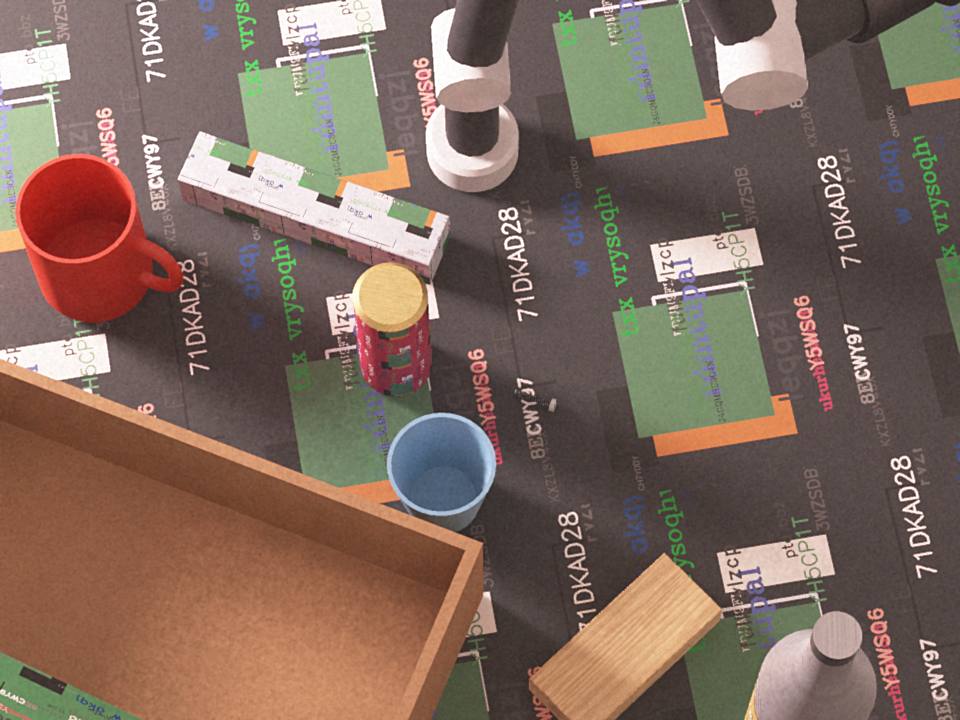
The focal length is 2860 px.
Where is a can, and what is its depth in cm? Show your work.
Location: (393, 329)
Opposite edges: (357, 333), (429, 325)
Apparent size = sqrt((429 - 357)^2 + (333 - 325)^2) = 72 px
Actual size: about 5.1 cm
Depth = focal length * actual size / apparent size = 2860 * 5.1 / 72 = 202.6 cm
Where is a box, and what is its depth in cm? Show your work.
Location: (313, 206)
Opposite edges: (185, 164), (443, 252)
Apparent size = sqrt((443 - 185)^2 + (252 - 164)^2) = 273 px
Actual size: about 20.6 cm
Depth = focal length * actual size / apparent size = 2860 * 20.6 / 273 = 215.8 cm
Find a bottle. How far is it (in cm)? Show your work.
Location: (816, 675)
Opposite edges: (762, 665), (871, 665)
Apparent size = 871 - 762 = 109 px
Actual size: about 7.0 cm
Depth = focal length * actual size / apparent size = 2860 * 7.0 / 109 = 183.7 cm
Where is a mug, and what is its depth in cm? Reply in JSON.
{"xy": [85, 225], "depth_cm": 217.1}
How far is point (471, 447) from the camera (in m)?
2.06
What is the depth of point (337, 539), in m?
2.05
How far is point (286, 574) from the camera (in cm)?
206.8
